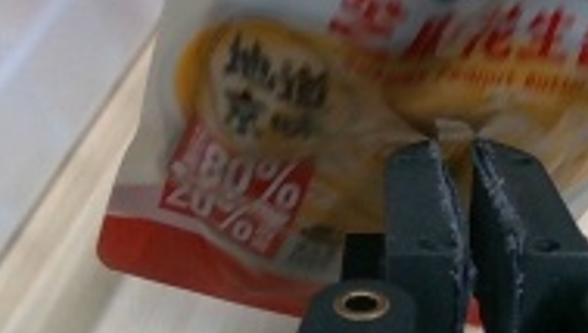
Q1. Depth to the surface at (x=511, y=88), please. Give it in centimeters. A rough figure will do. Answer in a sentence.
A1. In this image, the depth of the surface at (x=511, y=88) is roughly 10 centimeters.

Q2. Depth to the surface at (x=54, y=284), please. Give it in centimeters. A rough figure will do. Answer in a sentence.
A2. In this image, the depth of the surface at (x=54, y=284) is roughly 18 centimeters.

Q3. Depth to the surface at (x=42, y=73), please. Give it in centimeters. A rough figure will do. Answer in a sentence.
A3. In this image, the depth of the surface at (x=42, y=73) is roughly 16 centimeters.

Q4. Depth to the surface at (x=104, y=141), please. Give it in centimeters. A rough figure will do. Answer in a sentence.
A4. In this image, the depth of the surface at (x=104, y=141) is roughly 20 centimeters.

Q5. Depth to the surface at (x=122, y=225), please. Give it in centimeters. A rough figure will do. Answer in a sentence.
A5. In this image, the depth of the surface at (x=122, y=225) is roughly 14 centimeters.

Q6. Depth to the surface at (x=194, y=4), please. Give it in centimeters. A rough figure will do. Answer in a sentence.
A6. In this image, the depth of the surface at (x=194, y=4) is roughly 9 centimeters.

